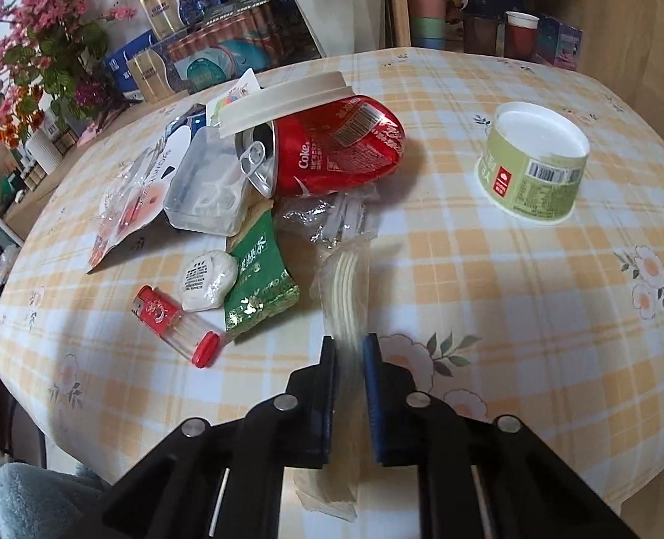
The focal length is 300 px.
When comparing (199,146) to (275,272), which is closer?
(275,272)

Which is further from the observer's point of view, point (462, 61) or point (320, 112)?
point (462, 61)

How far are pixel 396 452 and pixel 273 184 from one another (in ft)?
0.44

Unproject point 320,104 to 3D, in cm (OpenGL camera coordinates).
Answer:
(-0.7, 8.6, -13.7)

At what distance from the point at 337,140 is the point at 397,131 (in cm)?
3.9

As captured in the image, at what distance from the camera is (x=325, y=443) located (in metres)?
0.07

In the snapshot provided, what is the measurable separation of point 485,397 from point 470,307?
4.8 cm

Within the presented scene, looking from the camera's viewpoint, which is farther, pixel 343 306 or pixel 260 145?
pixel 260 145

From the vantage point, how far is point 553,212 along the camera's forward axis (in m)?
0.16

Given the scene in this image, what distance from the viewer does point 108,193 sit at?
11.52 inches

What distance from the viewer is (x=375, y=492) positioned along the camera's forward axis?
0.10 meters

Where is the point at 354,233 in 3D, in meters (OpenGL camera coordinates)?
(0.013, 0.021, -0.175)

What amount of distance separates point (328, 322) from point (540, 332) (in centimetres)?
11.2

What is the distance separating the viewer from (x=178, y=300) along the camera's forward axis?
18.3 centimetres

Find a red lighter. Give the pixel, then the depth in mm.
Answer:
[175,325], 165 mm

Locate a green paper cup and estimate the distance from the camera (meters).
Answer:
(533, 167), 0.139 meters

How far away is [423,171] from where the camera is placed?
206 millimetres

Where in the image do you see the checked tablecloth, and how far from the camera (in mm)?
(517, 272), 148 mm

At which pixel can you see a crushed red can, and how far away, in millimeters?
[334,150], 158 millimeters

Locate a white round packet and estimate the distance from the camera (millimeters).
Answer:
(209,280), 164 millimeters

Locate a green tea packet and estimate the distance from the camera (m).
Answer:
(259,272), 0.150 m

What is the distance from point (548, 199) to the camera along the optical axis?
148mm

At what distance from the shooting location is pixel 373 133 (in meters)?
0.18
